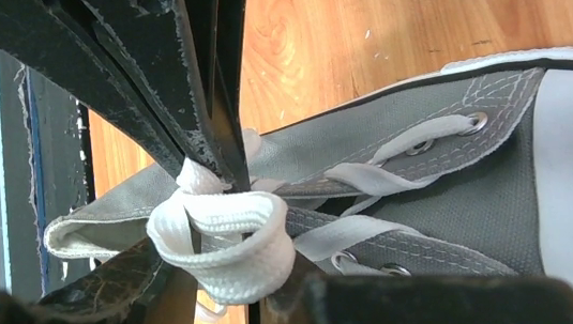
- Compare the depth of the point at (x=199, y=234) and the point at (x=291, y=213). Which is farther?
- the point at (x=291, y=213)
